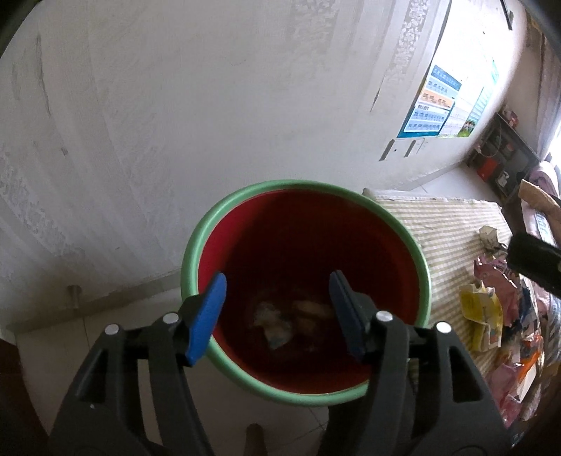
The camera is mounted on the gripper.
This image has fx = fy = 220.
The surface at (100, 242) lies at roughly 0.334 metres from the camera.
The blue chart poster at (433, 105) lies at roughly 0.529 metres from the camera.
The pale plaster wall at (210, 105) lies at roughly 0.268 metres from the camera.
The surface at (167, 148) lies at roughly 0.286 metres from the camera.
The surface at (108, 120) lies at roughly 0.196 metres from the camera.
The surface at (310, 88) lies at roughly 0.319 metres from the camera.
